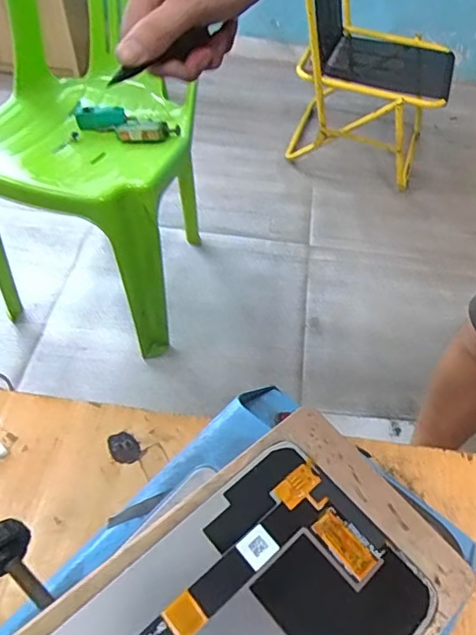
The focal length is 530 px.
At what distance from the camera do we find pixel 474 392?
0.757 metres

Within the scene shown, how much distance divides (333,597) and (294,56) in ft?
7.012

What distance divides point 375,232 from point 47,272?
89.4cm

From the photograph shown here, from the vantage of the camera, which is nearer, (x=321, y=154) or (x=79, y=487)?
(x=79, y=487)

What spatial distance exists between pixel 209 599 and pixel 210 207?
1.456 m

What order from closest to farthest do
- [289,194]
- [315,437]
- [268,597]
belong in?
[268,597]
[315,437]
[289,194]

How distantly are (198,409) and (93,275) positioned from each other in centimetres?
46.4

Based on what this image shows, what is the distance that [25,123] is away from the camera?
1084mm

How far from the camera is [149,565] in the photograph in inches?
6.35

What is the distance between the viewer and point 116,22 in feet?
3.707

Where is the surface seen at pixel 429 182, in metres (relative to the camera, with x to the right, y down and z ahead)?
(0.608, -0.429, 1.612)

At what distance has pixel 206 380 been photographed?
1.191 m

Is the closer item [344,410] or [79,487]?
[79,487]

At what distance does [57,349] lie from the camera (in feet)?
4.101

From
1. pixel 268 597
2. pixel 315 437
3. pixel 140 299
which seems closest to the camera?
pixel 268 597

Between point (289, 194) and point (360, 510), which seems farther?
point (289, 194)

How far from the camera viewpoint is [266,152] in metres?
1.687

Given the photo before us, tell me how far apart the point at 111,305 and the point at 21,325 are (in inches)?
8.00

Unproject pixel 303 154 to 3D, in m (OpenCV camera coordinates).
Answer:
(0.206, -0.503, 1.600)

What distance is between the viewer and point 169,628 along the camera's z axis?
0.151m

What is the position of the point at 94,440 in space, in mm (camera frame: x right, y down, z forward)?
(-84, 73, 331)

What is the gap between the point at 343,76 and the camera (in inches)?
59.75

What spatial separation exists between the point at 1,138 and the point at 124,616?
106.9 centimetres
